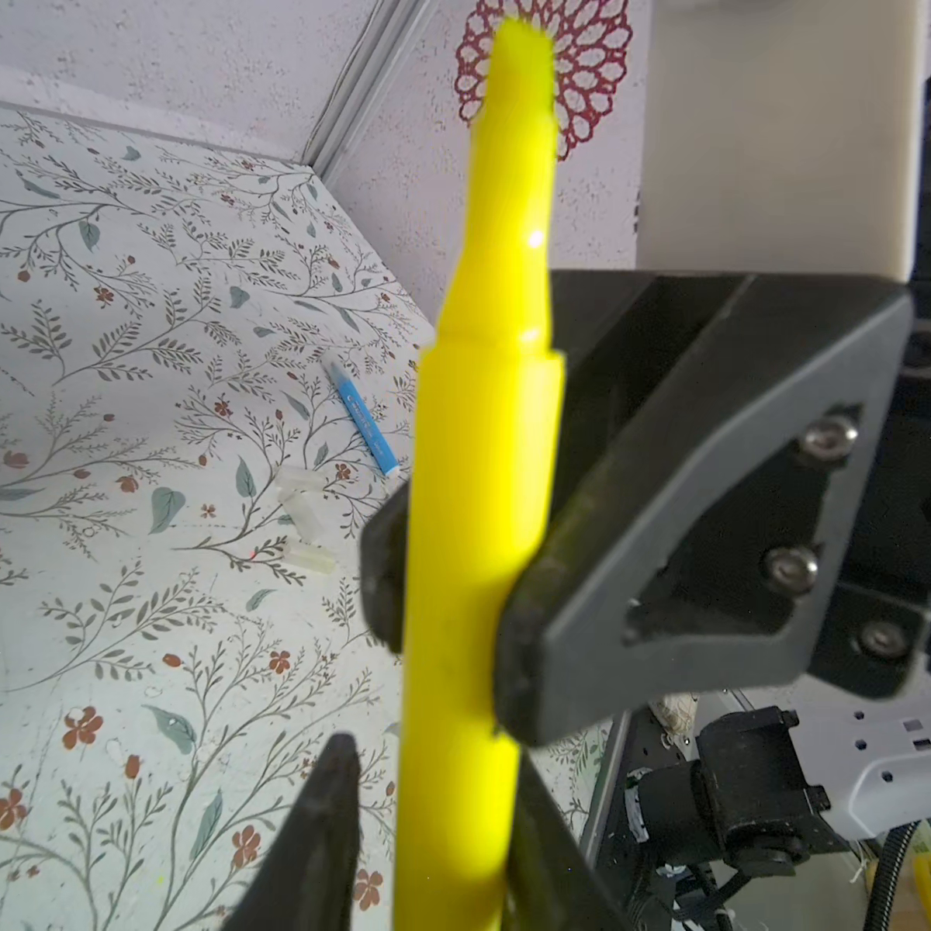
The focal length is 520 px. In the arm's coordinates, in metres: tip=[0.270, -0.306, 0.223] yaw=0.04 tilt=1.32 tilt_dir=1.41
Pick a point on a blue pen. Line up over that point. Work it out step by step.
Blue pen: pixel (362, 416)
Going straight down, the gripper lands at: (127, 901)
Gap right in the image ≈ 0.067 m
Gap up in the image ≈ 0.322 m
Image right, in the arm's axes = (cos(yaw), sin(yaw)) = (cos(0.04), sin(0.04)) = (0.999, 0.040)
Image up, in the arm's axes = (-sin(yaw), cos(yaw)) = (-0.040, 0.999)
Move = gap right × image right + gap up × image up = 0.067 × (0.999, 0.040) + 0.322 × (-0.040, 0.999) = (0.054, 0.324) m
New position = tip + move = (0.270, -0.306) + (0.054, 0.324) = (0.324, 0.018) m
Length of the move = √(0.054² + 0.324²) = 0.328 m
Already lined up (within 0.02 m)? 0.328 ≥ 0.02, so no
